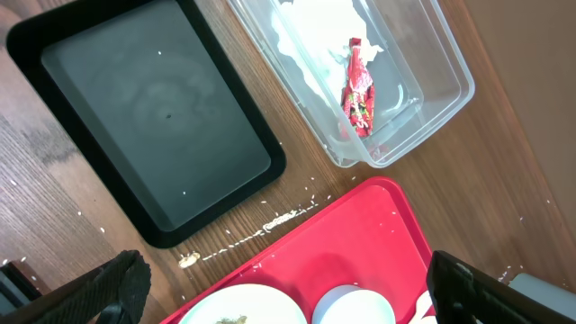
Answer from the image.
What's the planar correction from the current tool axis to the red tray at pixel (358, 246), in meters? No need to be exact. The alignment correction needed for the red tray at pixel (358, 246) in the end effector's frame is 0.11 m right and 0.23 m down.
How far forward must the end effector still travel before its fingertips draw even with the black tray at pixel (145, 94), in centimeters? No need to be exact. Close to 28 cm.
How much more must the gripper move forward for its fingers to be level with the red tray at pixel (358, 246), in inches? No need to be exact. The red tray at pixel (358, 246) is 10 in ahead.
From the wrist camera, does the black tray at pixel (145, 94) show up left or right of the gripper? Left, that's it.
